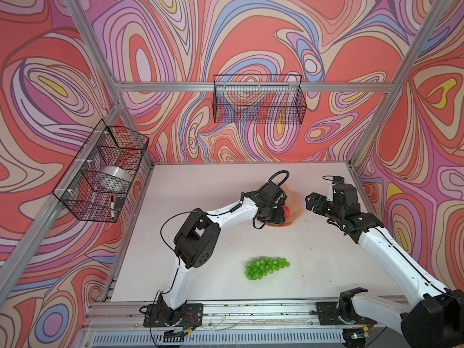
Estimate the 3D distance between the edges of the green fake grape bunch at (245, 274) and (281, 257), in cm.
15.7
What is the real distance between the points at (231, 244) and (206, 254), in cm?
38.7
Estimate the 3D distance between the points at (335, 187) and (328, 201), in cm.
10.5
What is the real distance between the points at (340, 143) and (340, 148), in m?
0.046
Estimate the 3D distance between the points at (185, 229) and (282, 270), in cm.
48.5
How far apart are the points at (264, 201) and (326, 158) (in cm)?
77.3
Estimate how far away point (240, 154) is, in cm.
124.4
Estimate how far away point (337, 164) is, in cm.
127.1
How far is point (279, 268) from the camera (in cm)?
84.7
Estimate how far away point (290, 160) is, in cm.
127.7
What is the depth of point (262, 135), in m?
1.146
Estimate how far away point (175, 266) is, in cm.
58.2
